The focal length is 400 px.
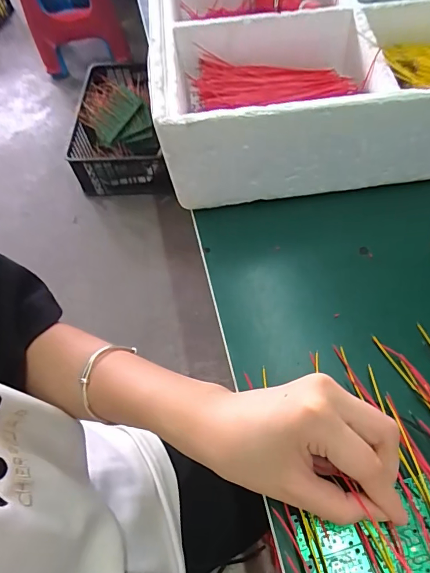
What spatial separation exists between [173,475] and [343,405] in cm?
28.2

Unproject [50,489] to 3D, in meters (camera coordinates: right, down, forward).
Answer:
(-0.104, 0.130, 0.254)

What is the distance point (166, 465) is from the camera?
417mm

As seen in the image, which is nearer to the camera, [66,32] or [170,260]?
[170,260]

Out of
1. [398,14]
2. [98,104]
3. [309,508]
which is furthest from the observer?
[98,104]

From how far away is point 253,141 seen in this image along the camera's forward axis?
0.354 m

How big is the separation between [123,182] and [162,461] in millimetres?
1457

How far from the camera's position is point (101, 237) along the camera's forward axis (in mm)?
1599

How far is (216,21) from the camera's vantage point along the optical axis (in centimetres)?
45.8

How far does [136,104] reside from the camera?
1.780 meters

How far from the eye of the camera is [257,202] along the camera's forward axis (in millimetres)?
397

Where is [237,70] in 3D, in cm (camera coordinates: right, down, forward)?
(2.9, -19.3, 44.3)

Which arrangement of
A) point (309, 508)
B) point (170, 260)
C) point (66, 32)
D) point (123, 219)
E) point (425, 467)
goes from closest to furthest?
1. point (309, 508)
2. point (425, 467)
3. point (170, 260)
4. point (123, 219)
5. point (66, 32)

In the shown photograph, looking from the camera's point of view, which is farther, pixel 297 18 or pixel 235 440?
pixel 297 18

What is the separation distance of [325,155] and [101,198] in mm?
1479

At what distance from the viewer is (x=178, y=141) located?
35.7cm

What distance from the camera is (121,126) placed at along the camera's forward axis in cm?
175.7

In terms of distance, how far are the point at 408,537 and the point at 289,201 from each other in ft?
0.984

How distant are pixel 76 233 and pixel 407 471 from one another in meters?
1.569

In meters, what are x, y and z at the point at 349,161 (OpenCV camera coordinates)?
(0.118, -0.101, 0.366)

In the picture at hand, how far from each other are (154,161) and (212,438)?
4.997ft

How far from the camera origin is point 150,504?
35.9 centimetres

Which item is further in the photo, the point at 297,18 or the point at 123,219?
the point at 123,219
